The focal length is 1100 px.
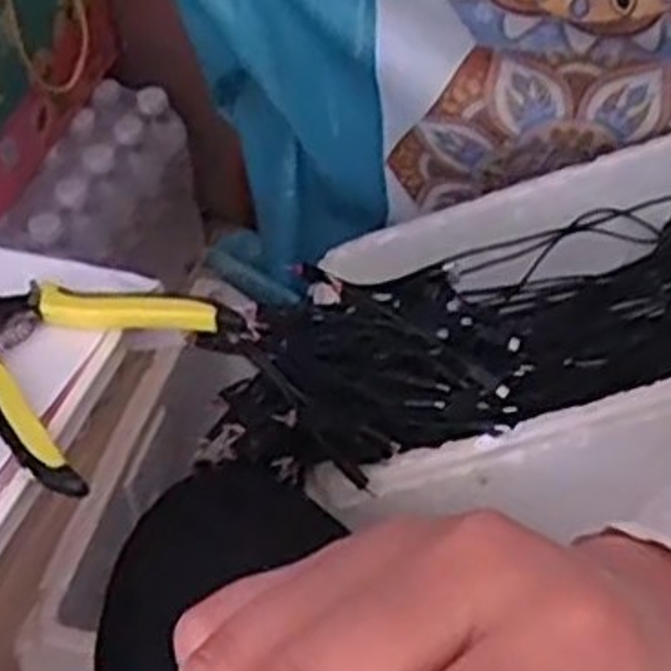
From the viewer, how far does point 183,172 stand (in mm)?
1225

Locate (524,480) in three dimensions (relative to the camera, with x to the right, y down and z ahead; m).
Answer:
(0.113, 0.087, 0.651)

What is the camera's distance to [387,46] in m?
0.853

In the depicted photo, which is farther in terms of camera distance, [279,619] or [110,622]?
[110,622]

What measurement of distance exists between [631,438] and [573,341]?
0.333ft

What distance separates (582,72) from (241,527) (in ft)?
1.533

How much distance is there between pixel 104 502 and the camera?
925 millimetres

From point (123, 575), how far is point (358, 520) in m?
0.163

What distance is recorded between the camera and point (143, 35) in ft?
4.059

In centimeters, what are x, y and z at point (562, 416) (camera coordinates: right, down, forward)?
(13.5, 4.9, 64.5)

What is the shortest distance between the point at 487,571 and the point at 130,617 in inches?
15.88

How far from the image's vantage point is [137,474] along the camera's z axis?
0.949 m

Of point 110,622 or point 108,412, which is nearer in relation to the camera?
point 110,622

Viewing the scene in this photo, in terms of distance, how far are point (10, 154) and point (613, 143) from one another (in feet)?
1.810

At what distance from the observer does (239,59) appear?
2.855ft

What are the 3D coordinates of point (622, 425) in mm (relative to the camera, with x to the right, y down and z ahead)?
(167, 53, 631)

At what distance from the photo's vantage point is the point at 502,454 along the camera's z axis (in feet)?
2.130

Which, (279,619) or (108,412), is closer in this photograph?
(279,619)

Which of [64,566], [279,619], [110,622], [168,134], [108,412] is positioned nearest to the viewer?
[279,619]

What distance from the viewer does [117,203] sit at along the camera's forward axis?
1125 mm

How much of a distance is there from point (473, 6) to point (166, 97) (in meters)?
0.487

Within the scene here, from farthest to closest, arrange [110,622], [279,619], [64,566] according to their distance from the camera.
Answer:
[64,566], [110,622], [279,619]

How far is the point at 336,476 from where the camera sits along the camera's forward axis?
66.2 centimetres
